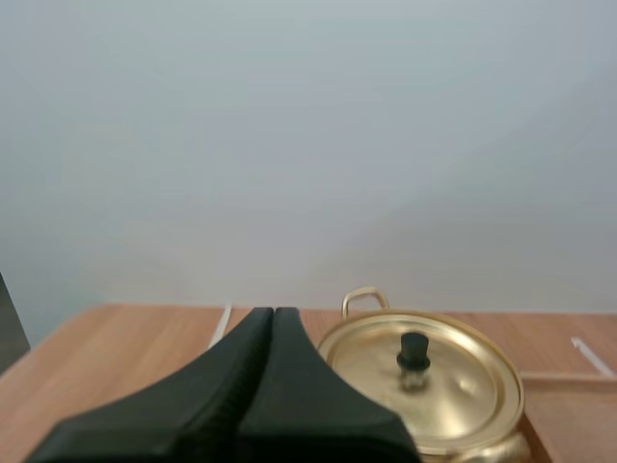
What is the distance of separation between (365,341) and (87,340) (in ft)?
1.157

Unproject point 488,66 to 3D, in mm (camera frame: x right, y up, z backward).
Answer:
(191, 182, -410)

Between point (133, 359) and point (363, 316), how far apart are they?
0.273 meters

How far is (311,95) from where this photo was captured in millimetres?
430

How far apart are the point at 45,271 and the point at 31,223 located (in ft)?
0.243

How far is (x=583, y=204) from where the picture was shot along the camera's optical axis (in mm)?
461

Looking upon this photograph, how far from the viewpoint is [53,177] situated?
480 millimetres

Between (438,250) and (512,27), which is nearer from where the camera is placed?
(512,27)

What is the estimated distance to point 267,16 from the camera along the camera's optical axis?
1.316 ft

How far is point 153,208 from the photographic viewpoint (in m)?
0.490

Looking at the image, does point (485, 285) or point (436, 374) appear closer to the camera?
point (436, 374)

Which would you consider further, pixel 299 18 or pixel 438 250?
pixel 438 250

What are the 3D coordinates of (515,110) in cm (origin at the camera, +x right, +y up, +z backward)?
(22.9, 13.8, -42.6)

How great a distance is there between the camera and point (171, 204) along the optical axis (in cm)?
48.7

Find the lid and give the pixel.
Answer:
(454, 386)

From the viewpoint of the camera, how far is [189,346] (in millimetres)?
456

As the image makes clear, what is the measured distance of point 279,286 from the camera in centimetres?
52.4

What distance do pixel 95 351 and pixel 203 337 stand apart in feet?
0.414
